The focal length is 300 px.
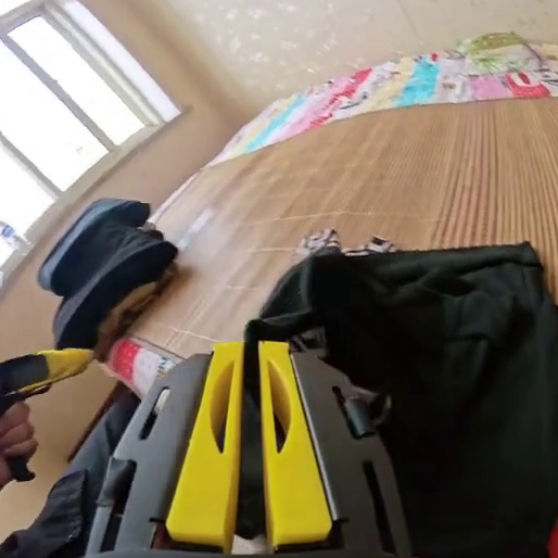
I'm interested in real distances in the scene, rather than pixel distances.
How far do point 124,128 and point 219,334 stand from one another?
224.1 centimetres

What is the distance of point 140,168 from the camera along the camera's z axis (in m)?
1.902

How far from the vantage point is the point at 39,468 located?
1207mm

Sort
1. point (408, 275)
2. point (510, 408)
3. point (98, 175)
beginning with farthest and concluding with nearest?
point (98, 175) → point (408, 275) → point (510, 408)

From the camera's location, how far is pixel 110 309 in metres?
0.694

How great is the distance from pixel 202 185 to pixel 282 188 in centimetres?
65.3

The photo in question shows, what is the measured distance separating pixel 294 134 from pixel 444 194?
2.829 feet

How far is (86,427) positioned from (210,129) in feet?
7.639

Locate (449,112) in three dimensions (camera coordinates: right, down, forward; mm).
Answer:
(479, -488, 746)

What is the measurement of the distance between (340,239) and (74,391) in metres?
1.923

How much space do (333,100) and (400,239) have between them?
1.192m

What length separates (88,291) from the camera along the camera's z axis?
2.228ft

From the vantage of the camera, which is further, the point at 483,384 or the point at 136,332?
the point at 136,332

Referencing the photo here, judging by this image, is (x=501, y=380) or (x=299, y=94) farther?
(x=299, y=94)

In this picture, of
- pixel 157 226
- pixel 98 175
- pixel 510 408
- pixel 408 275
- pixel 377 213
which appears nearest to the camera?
pixel 510 408

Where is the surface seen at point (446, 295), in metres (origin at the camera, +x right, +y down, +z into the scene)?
(0.176, 0.010, 0.297)

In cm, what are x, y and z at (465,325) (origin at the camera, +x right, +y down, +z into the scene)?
(17.9, 3.5, 26.3)

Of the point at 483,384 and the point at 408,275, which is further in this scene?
the point at 408,275

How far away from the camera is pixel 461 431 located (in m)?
0.214

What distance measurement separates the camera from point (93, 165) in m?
1.830

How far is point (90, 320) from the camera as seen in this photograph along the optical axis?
68.1 cm

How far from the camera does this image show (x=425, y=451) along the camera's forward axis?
0.216 meters

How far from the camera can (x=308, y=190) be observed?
73.4cm
